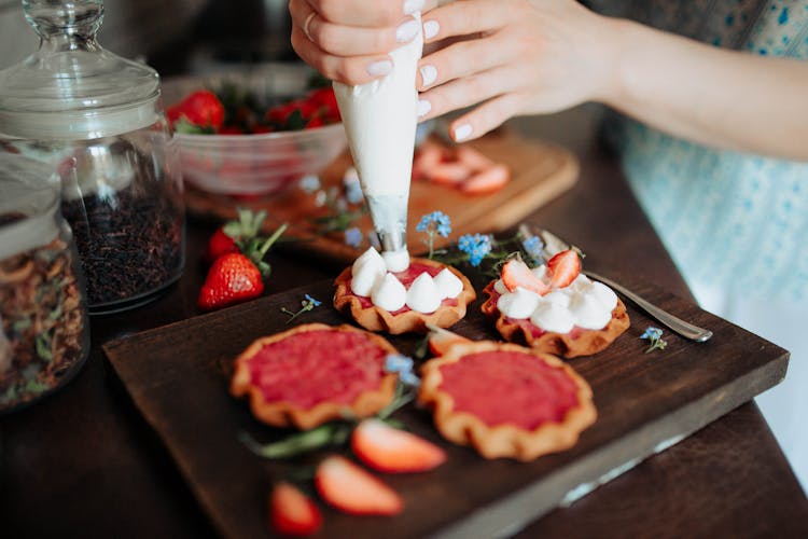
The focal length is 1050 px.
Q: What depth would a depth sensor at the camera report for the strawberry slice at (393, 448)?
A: About 52.6 centimeters.
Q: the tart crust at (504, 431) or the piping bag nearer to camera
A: The tart crust.
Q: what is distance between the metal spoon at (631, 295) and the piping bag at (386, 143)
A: About 18.9 centimeters.
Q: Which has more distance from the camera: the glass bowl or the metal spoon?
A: The glass bowl.
